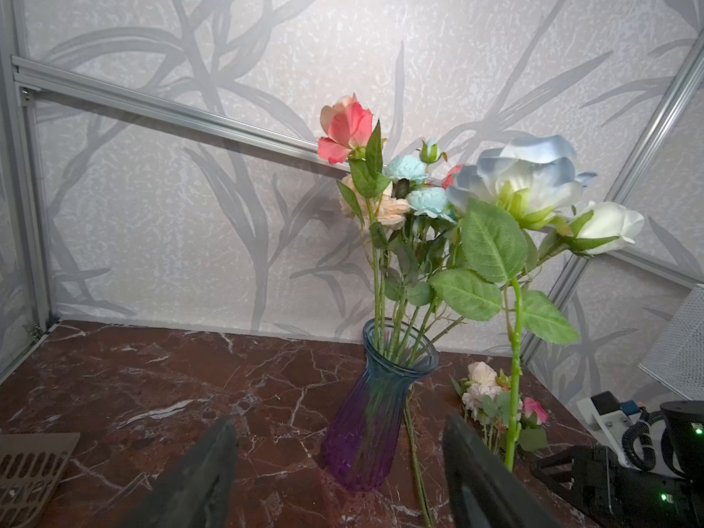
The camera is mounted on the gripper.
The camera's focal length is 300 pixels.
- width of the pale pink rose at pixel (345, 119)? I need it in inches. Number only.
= 2.8
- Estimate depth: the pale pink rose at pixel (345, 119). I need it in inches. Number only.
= 13.3
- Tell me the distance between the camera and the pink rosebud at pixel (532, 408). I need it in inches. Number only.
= 24.7
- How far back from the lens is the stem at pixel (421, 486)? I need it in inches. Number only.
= 18.0
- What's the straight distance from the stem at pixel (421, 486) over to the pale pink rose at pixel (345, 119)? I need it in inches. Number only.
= 19.9
